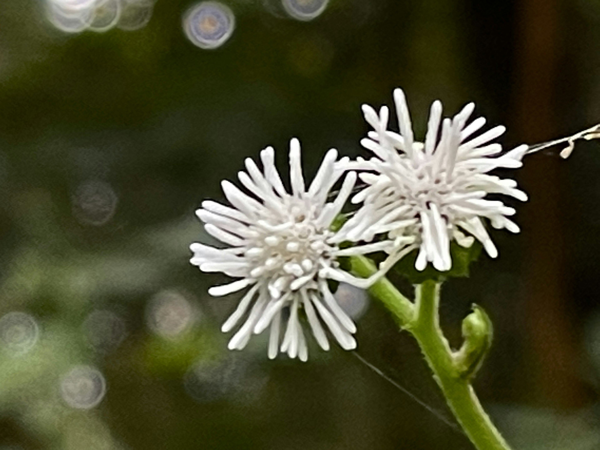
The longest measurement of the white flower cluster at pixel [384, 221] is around 0.016 m.
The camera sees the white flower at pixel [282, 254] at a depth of 0.062 m.
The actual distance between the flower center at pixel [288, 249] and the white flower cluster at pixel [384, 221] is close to 0.005 m.
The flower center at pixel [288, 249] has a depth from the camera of 0.062 m.
